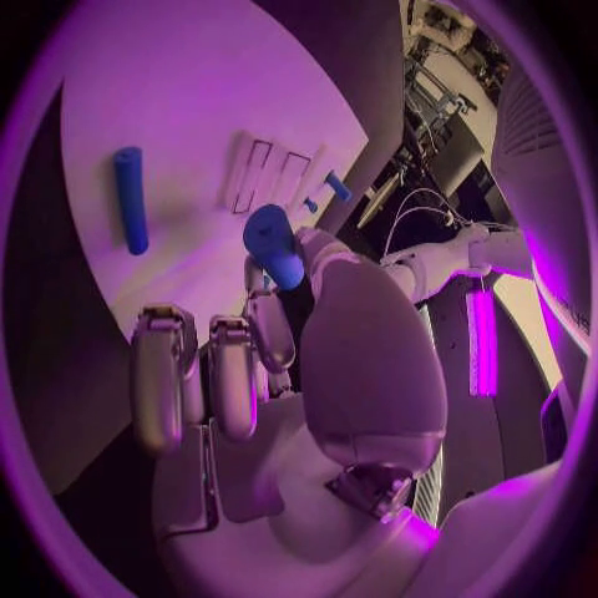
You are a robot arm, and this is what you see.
**Question:** Does the camera see point (324, 170) at a greater distance than point (236, 304)?
**Answer:** No.

**Question:** Report the depth value at point (268, 146). Roughly is fine.
**Answer:** Point (268, 146) sits 0.10 meters from the camera.

**Question:** Given point (194, 268) and point (196, 128), return the one farther from the camera.
**Answer:** Of the two, point (194, 268) and point (196, 128), the farther is point (194, 268).

**Question:** Distance of point (196, 128) relative to point (268, 146)? Roughly is fine.
**Answer:** The Euclidean distance from point (268, 146) to point (196, 128) measures 0.05 meters.

**Question:** Quick one: point (436, 287) nearer the lens than point (188, 302)?
**Answer:** No.

**Question:** I'm wondering how far point (194, 268) is from point (436, 287). Roughly is fine.
**Answer:** The 3D distance between point (436, 287) and point (194, 268) comes to 0.48 meters.

**Question:** How much distance lies between point (188, 302) and point (324, 170), point to point? Roughly is fine.
**Answer:** The distance of point (188, 302) from point (324, 170) is about 0.23 meters.

